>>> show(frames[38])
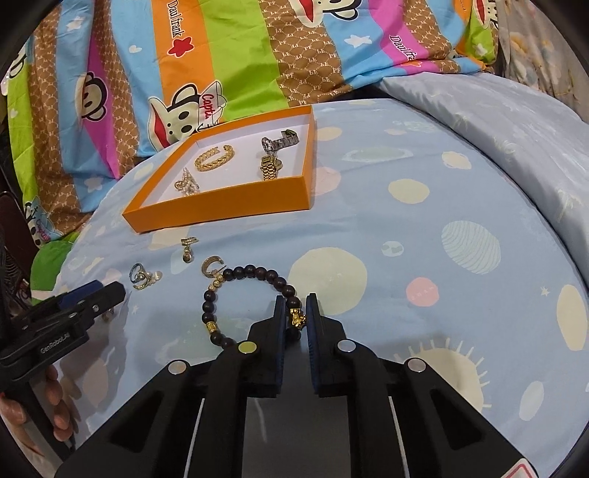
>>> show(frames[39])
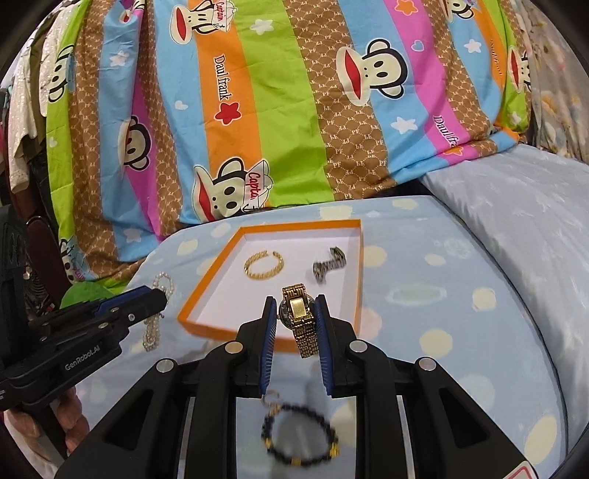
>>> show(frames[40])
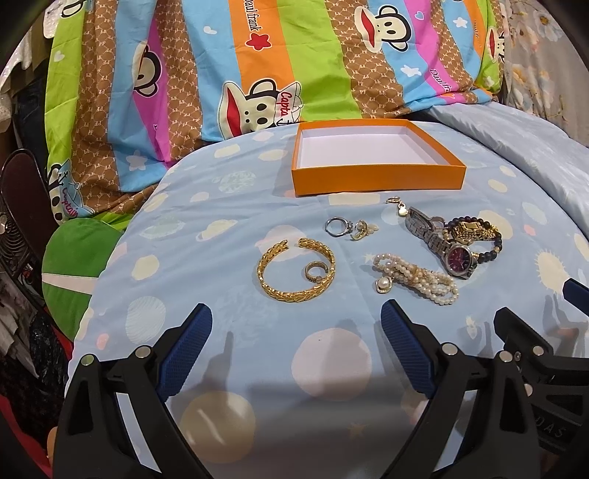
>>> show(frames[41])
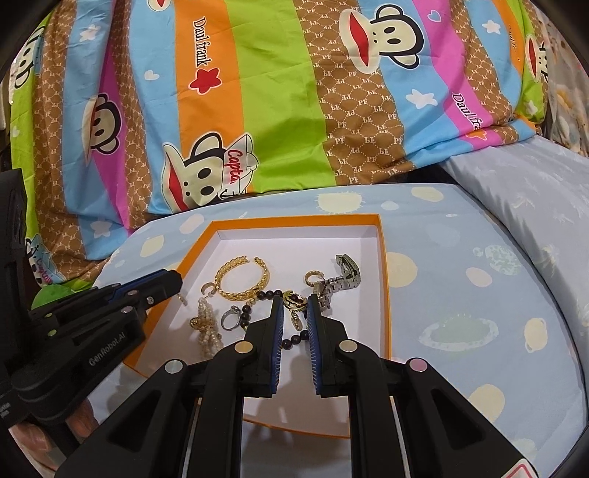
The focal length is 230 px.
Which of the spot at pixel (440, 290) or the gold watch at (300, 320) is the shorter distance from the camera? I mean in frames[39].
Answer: It looks like the gold watch at (300, 320) is nearer.
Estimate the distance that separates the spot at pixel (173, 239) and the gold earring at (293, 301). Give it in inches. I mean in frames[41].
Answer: Around 9in.
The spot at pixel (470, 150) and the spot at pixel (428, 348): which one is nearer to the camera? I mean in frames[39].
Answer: The spot at pixel (428, 348), by the look of it.
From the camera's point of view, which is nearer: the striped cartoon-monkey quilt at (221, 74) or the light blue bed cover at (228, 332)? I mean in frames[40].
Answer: Looks like the light blue bed cover.
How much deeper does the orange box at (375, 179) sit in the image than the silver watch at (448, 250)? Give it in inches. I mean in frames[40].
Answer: Around 3in, I think.
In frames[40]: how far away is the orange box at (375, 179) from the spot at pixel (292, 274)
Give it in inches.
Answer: I'd say 5in.
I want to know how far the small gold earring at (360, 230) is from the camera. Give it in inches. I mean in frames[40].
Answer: The camera is 8in from the small gold earring at (360, 230).
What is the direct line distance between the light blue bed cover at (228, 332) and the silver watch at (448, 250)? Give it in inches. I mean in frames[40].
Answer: Looks like 7in.
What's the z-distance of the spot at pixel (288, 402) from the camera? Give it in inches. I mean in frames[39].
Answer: 7in or so.
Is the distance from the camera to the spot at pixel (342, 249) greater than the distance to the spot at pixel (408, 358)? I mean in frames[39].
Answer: yes
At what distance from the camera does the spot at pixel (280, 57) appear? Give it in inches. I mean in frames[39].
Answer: Estimated at 17in.
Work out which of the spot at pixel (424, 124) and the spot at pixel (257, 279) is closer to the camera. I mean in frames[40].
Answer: It looks like the spot at pixel (257, 279) is nearer.
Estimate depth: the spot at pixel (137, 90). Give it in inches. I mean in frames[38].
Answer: It's 15in away.
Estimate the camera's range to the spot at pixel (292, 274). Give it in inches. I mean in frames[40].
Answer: It's roughly 7in from the lens.
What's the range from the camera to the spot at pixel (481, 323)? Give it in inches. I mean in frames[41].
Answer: The spot at pixel (481, 323) sits about 5in away.
